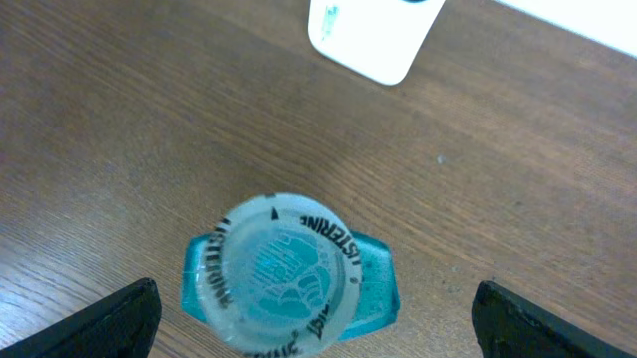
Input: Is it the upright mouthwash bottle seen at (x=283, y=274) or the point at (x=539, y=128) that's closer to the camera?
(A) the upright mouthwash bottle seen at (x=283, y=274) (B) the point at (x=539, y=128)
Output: A
